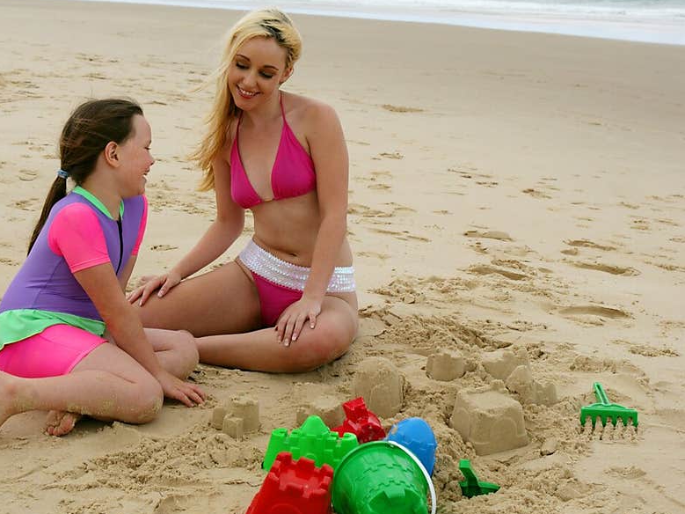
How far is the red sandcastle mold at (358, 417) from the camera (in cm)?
259.6
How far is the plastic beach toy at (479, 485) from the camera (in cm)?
248.2
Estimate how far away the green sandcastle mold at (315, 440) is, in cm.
236.1
